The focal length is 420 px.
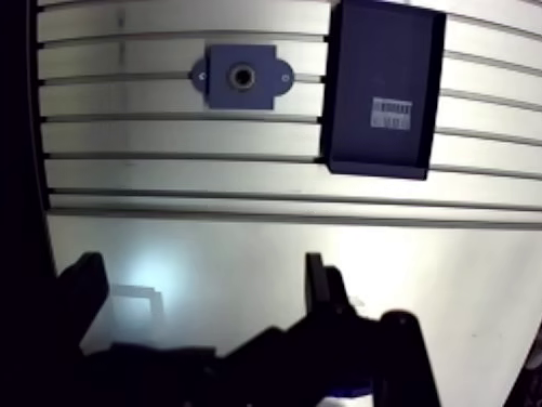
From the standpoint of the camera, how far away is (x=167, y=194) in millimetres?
527

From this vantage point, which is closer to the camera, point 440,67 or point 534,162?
point 440,67

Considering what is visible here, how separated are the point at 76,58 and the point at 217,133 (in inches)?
8.29

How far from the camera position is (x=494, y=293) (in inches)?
22.38

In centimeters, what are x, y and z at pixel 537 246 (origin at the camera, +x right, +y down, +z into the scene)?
(40.9, 6.3, 54.1)

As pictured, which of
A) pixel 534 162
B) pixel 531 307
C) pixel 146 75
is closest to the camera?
pixel 146 75

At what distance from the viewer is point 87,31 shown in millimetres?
450

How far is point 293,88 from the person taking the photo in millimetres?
480

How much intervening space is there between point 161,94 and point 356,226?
29.7cm

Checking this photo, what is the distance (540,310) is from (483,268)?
169 mm

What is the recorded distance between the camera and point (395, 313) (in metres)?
0.117

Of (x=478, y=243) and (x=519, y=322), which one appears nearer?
(x=478, y=243)

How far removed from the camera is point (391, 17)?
0.444m

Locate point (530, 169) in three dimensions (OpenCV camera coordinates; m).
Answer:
(0.375, -0.052, 0.513)

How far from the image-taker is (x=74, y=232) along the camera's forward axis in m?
0.529

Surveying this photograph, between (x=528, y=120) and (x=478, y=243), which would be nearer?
(x=528, y=120)

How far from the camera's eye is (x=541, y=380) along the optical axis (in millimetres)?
1764

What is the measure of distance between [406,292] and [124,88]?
0.473 metres

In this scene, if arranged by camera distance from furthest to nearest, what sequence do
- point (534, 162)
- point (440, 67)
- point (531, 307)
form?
1. point (531, 307)
2. point (534, 162)
3. point (440, 67)

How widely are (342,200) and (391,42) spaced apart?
21.0cm

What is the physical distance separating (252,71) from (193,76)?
3.02 inches

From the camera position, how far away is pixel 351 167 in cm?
48.3

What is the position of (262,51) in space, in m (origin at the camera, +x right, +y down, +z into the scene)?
(-0.010, -0.170, 0.442)
